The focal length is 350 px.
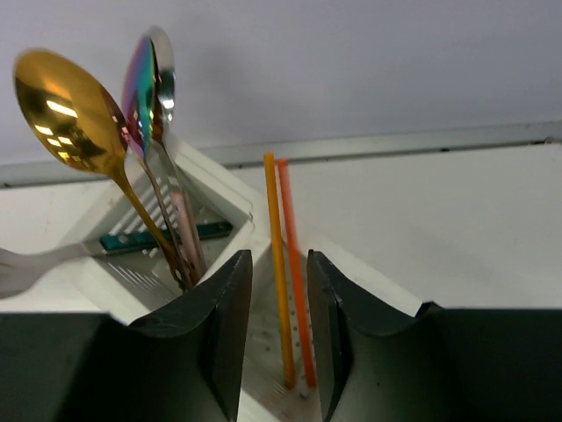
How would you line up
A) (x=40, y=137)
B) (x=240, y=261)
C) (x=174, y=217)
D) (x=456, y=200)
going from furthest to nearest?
(x=456, y=200)
(x=174, y=217)
(x=40, y=137)
(x=240, y=261)

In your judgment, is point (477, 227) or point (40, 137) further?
point (477, 227)

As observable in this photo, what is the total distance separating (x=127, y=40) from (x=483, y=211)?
33.7 centimetres

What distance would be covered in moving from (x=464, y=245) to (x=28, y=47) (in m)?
0.385

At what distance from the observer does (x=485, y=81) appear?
0.304 meters

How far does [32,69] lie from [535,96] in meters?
0.404

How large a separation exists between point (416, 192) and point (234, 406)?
11.65 inches

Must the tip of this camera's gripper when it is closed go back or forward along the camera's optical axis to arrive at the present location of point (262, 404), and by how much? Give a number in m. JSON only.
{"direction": "forward", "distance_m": 0.020}

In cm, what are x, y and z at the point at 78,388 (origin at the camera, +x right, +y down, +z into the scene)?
(-1.8, 1.6, 3.0)

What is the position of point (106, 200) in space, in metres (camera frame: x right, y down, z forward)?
(-0.104, -0.006, 0.208)

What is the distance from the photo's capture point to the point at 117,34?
0.770 feet

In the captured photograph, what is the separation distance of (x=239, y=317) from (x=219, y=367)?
0.029 m

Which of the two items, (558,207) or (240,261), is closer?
(240,261)

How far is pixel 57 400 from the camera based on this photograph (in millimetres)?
29

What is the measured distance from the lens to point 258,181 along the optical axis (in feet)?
1.158

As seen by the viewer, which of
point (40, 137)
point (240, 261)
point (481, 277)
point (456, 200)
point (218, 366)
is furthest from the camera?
point (456, 200)

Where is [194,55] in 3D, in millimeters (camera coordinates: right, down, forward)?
(-63, -115, 258)

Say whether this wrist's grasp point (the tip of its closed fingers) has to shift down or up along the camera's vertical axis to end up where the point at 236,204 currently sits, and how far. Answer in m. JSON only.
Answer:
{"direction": "up", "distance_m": 0.024}

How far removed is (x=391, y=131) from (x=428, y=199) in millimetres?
85

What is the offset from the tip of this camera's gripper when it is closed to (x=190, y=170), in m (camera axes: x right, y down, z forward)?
(-0.053, -0.045, 0.063)

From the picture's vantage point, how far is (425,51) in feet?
0.876

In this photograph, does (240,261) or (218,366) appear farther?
(240,261)

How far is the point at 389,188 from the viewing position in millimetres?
341

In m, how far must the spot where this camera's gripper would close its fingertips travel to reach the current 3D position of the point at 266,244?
0.045

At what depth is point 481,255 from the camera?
12.42 inches

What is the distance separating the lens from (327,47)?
258mm

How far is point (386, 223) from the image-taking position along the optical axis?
32.9cm
